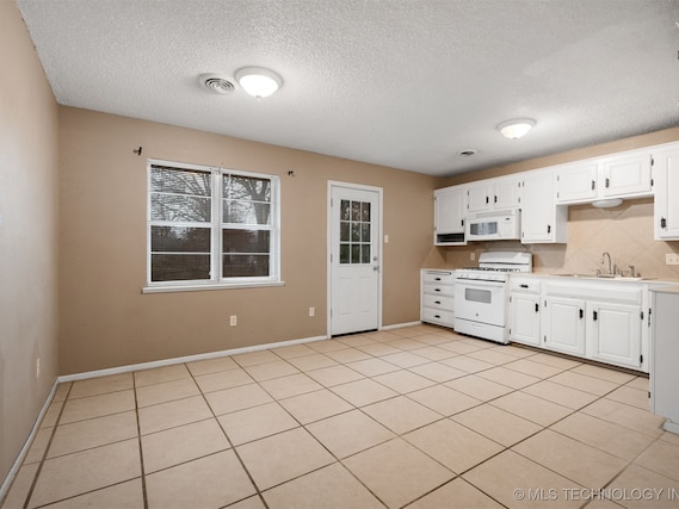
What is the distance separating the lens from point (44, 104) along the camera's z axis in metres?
2.74

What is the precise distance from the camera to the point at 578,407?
104 inches

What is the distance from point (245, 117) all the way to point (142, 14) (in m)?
1.47

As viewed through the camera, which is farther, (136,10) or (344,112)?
(344,112)

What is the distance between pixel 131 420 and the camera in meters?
2.50

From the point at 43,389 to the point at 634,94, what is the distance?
531 centimetres

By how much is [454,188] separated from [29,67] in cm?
511

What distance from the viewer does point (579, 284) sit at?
373 cm

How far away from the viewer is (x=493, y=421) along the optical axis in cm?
241

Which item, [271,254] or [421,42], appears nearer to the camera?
[421,42]

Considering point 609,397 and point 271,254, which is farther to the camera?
point 271,254

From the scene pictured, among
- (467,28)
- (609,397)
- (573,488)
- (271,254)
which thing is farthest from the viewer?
(271,254)

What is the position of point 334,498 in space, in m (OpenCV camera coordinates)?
(-0.02, 1.20, 1.68)

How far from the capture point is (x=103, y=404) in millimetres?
2752

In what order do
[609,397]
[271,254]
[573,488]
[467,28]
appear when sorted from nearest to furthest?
[573,488]
[467,28]
[609,397]
[271,254]

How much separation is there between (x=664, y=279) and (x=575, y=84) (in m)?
2.35

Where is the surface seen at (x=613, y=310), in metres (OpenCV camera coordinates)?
(2.84, 0.58, 3.46)

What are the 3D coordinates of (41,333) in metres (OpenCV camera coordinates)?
(-2.20, 0.58, 2.60)

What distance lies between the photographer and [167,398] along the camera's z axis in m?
2.86

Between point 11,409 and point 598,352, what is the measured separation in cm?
483

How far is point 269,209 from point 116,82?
202cm

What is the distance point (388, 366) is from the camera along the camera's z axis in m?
3.62

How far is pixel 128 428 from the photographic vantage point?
7.82 feet
